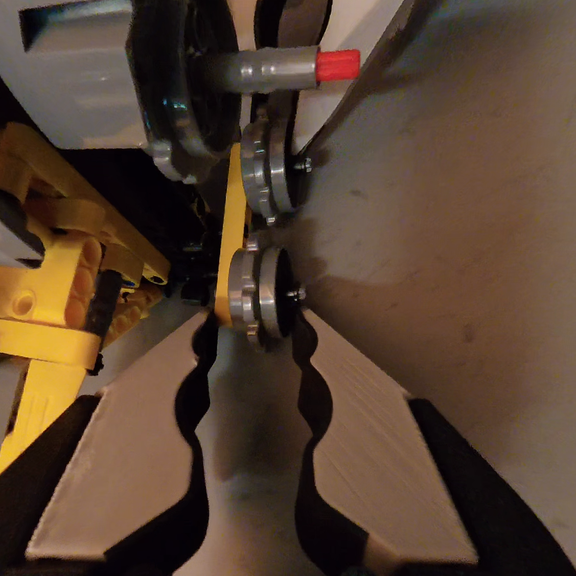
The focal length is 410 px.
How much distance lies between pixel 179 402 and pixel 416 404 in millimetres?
54

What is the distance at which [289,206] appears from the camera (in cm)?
15.2

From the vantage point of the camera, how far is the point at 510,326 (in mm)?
139

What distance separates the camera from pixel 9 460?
0.268 ft

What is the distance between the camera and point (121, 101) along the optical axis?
0.242ft

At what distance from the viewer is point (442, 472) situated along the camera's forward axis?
75 millimetres

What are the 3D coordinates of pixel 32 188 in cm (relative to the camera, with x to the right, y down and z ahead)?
(-5.8, -2.2, 9.5)

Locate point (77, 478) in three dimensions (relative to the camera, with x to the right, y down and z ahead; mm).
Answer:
(-38, 35, 67)

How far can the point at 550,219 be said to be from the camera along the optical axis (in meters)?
0.151

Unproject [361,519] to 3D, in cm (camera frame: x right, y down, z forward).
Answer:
(1.2, 3.9, 6.4)

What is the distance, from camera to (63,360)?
0.287ft

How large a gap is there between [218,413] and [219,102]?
4.03 inches

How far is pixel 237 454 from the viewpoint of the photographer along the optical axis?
0.140 metres

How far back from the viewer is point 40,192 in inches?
3.79
